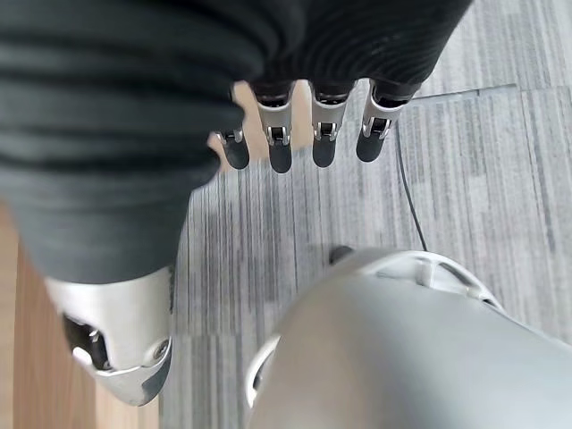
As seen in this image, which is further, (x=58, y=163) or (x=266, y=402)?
(x=266, y=402)

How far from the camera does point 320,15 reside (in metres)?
0.060

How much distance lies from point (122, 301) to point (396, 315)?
0.451 feet

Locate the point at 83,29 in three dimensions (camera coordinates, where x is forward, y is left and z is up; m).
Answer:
(0.043, 0.028, 0.030)

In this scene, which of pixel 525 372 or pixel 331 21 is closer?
pixel 331 21

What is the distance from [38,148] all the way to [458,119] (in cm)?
72.4

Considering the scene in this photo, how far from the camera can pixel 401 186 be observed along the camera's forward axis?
0.598m

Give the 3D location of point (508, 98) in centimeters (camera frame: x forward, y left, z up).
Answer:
(57.6, -48.6, 26.2)

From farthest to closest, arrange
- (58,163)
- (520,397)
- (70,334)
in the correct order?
(520,397), (70,334), (58,163)

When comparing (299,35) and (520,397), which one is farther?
(520,397)

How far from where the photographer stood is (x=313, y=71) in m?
0.078

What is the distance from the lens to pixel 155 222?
0.061 meters

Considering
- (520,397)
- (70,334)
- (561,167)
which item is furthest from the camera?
(561,167)

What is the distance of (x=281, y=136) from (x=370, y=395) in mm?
135

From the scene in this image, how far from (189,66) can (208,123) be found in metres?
0.012

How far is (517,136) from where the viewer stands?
0.565m

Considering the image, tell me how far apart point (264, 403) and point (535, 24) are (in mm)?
881

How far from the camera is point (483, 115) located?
0.582 m

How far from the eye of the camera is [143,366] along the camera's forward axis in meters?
0.081

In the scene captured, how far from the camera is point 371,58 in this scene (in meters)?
0.074

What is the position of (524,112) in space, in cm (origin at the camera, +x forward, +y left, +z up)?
(56.8, -51.1, 23.1)

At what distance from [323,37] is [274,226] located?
57.8 cm

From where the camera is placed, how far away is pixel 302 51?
2.74 inches
